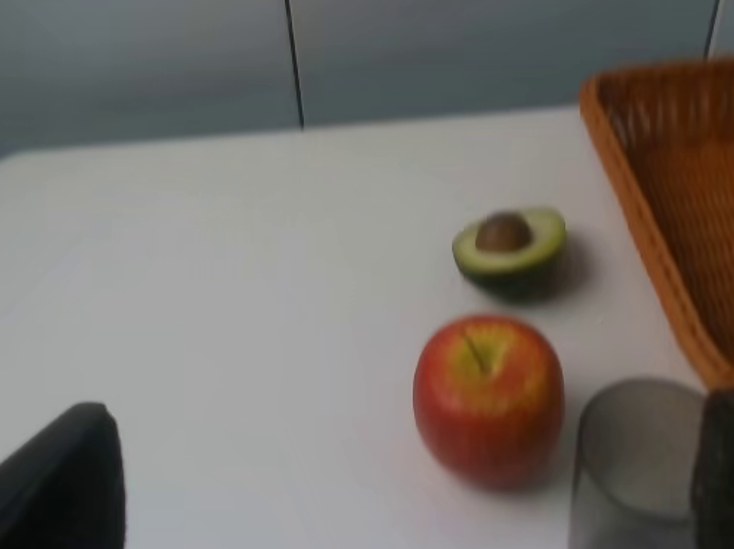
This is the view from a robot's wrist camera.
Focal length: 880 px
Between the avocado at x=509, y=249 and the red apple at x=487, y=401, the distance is 13.5 cm.
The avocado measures 6.6 cm across.
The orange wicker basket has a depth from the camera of 58.5 cm.
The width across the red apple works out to 7.5 cm.
